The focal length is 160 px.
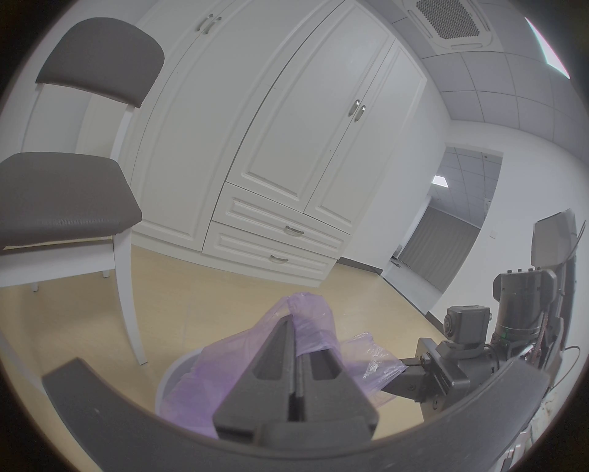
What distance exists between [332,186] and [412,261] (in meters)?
6.27

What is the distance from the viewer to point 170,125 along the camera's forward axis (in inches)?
17.03

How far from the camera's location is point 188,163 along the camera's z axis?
52.5cm

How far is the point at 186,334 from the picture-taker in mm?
406

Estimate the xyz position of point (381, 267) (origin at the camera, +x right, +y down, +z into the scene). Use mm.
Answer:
(1362, 479, 2273)

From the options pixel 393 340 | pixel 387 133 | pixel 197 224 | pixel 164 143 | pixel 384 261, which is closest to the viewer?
pixel 164 143

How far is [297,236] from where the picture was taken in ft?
2.77

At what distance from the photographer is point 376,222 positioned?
180.2cm

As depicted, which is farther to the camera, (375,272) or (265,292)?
(375,272)

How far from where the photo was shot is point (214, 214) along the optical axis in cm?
65.4

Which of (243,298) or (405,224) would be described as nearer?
(243,298)

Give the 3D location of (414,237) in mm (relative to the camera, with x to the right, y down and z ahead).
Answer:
(4720, 44, 5321)

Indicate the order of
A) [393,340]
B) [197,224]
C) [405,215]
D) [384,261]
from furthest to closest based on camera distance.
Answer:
1. [384,261]
2. [405,215]
3. [393,340]
4. [197,224]

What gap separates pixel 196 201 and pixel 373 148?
93.9 cm

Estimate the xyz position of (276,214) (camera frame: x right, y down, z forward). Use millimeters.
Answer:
(-82, -104, 751)

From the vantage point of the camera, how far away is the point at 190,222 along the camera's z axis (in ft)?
2.07

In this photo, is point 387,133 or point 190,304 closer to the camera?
point 190,304

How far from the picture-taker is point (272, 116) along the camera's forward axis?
1.809ft

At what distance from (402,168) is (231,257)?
6.628ft

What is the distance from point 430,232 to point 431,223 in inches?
14.71

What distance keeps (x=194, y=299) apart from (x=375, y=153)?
1147mm

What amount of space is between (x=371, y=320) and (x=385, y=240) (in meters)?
1.35

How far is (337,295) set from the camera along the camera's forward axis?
3.739 ft
